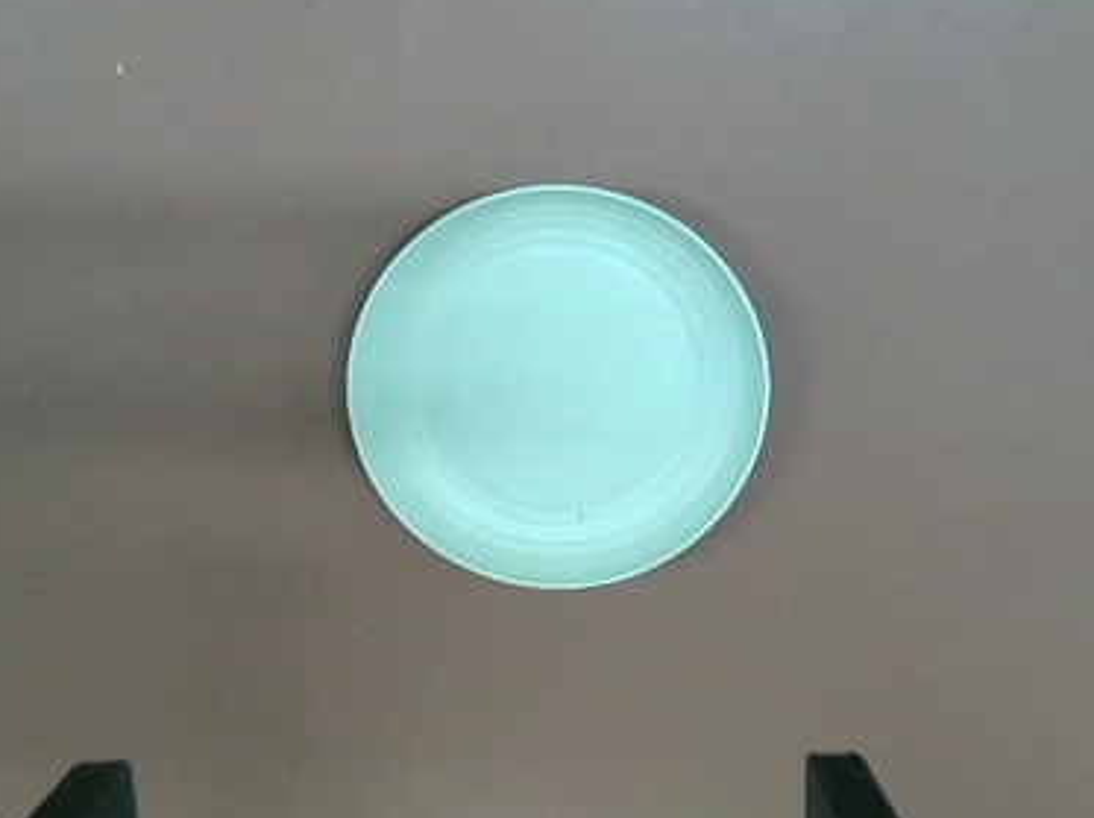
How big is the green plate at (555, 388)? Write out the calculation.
Real size: about 22.4 cm
Edge pixels: (412, 241), (702, 532)
Size in pixels = sqrt((702 - 412)^2 + (532 - 241)^2) = 411 px
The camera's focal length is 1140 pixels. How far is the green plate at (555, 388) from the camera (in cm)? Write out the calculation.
Depth = focal length * real size / size in pixels = 1140 * 22.4 / 411 = 62.1 cm
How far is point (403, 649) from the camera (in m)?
0.680
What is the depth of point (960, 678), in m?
0.673
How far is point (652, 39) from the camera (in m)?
0.579
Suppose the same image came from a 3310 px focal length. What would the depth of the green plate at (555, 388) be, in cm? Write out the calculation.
Depth = focal length * real size / size in pixels = 3310 * 22.4 / 411 = 180.4 cm
